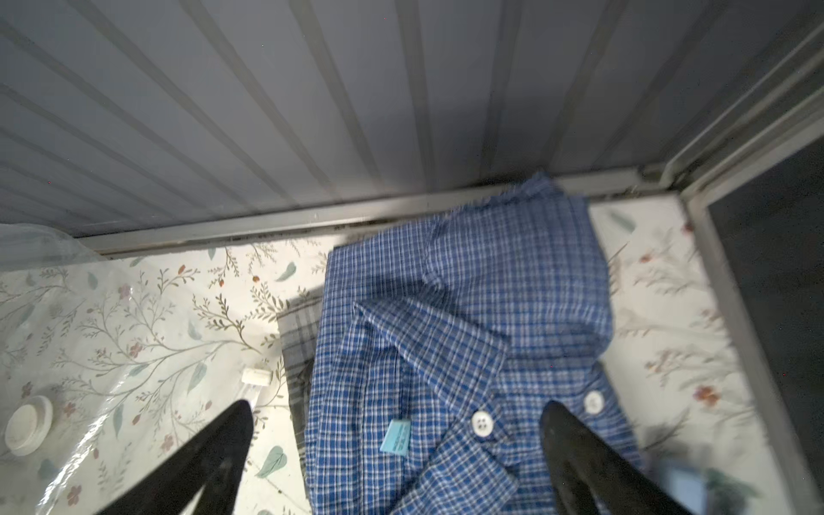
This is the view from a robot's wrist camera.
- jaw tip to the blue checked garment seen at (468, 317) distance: 113 mm
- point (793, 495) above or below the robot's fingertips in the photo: below
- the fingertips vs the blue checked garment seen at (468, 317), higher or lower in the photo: lower
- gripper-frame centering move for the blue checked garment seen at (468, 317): 44 mm to the right; 37 mm down
